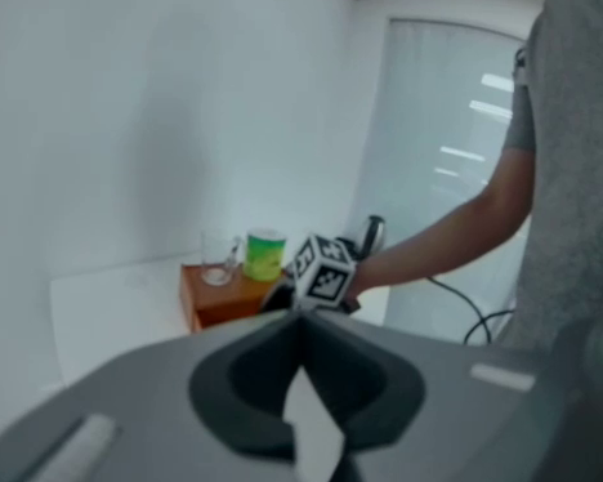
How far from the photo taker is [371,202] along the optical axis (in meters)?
1.117

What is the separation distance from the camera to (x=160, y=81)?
321 millimetres

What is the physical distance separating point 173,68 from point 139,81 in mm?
100

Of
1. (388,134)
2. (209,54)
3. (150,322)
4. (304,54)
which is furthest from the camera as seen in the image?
(388,134)

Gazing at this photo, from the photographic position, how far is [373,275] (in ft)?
0.982

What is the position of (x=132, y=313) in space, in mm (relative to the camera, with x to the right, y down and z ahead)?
(-335, 157, 309)

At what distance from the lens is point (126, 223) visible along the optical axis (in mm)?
401

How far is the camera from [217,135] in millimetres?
529

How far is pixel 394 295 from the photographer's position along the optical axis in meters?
1.133

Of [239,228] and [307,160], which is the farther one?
[307,160]

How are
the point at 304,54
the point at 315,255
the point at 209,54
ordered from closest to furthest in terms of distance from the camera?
the point at 315,255, the point at 209,54, the point at 304,54

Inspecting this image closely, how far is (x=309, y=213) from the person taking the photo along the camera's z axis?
3.462ft

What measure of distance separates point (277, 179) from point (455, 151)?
3.235 ft

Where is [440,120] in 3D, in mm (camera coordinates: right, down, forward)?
(801, -662, 838)

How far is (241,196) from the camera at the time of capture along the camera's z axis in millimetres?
692

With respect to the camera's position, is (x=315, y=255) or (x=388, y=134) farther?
(x=388, y=134)

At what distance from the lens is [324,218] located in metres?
1.146

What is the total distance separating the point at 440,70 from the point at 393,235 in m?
1.076

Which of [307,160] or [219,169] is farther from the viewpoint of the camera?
[307,160]

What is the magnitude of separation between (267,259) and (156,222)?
351 mm

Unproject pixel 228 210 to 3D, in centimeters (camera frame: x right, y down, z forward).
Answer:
(-26.5, -10.7, 67.1)

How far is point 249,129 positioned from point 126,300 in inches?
24.87

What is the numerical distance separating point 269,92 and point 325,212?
0.715 m
